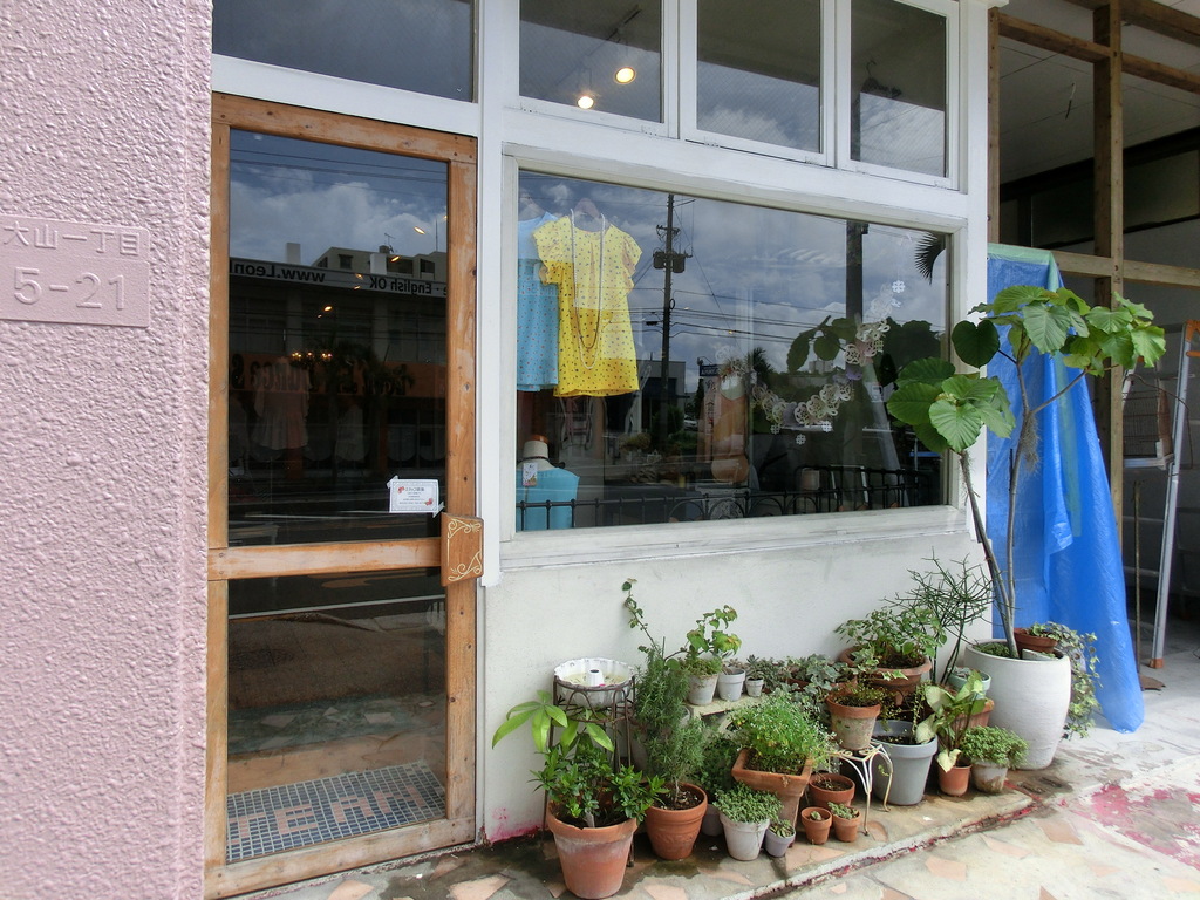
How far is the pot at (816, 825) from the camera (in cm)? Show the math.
Edge pixels: (815, 806), (815, 845)
True size: about 11.9 cm
Apparent size = 845 - 806 = 39 px
Focal length: about 830 px
Depth = focal length * true size / apparent size = 830 * 11.9 / 39 = 253.3 cm
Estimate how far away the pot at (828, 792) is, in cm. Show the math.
Edge pixels: (807, 791), (855, 791)
True size: about 15.6 cm
Apparent size = 855 - 807 = 48 px
Depth = focal length * true size / apparent size = 830 * 15.6 / 48 = 269.8 cm
